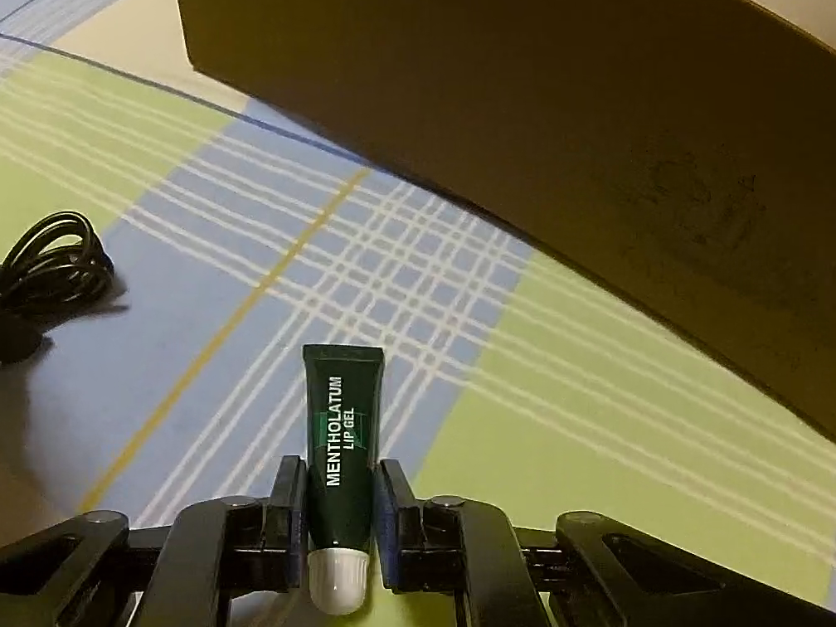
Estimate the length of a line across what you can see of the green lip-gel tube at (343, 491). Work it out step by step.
Physical size ≈ 6.1 cm
Edges: (343, 345), (343, 614)
Size in pixels = 614 - 345 = 269 px
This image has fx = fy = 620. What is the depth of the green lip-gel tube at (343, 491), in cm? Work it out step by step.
Distance from the camera = focal length * physical size / size in pixels = 620 * 6.1 / 269 = 14.1 cm
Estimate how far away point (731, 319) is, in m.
0.18
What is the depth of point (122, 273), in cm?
21.5
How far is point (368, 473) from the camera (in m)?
0.13
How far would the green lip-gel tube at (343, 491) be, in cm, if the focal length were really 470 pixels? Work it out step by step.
Distance from the camera = focal length * physical size / size in pixels = 470 * 6.1 / 269 = 10.7 cm
